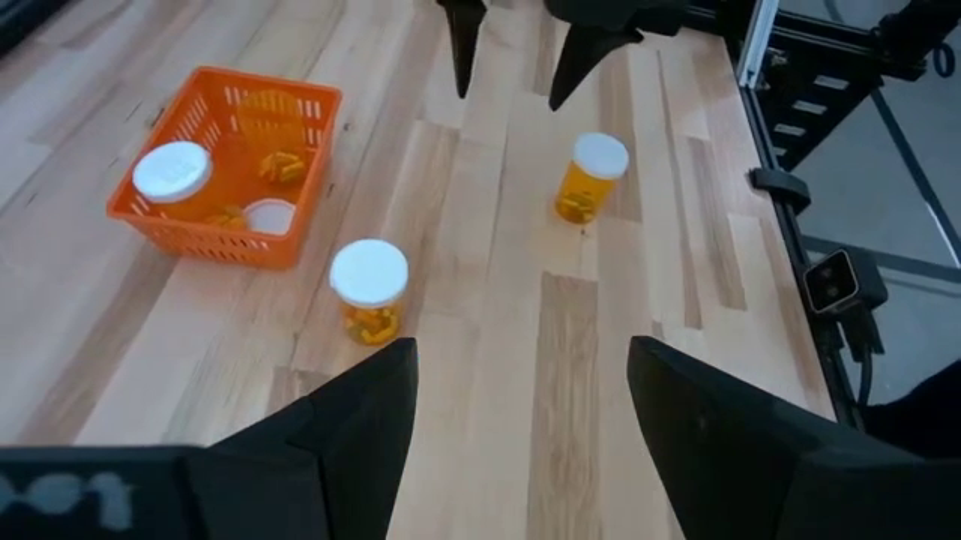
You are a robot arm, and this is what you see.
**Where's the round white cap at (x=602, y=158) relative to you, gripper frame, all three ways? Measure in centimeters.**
right by 8.1 / up by 1.1 / forward by 28.8

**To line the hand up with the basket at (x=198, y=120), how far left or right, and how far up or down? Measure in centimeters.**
left by 23.0 / up by 4.0

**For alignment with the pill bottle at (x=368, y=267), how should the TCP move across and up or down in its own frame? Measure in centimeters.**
left by 7.9 / down by 3.9

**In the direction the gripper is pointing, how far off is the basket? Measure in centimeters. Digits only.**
29.0

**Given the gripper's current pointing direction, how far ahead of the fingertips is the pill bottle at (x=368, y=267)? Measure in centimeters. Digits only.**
17.5

